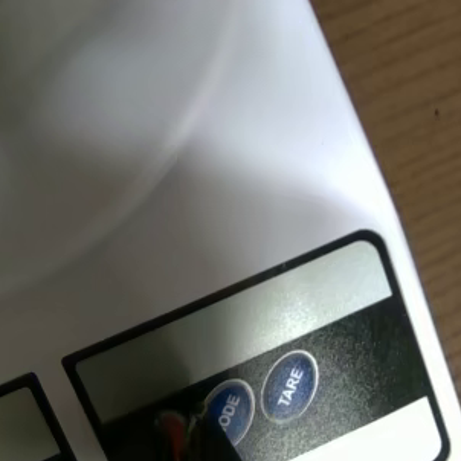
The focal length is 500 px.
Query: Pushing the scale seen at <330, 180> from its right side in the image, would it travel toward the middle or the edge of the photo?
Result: the middle
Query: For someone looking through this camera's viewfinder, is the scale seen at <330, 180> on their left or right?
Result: right
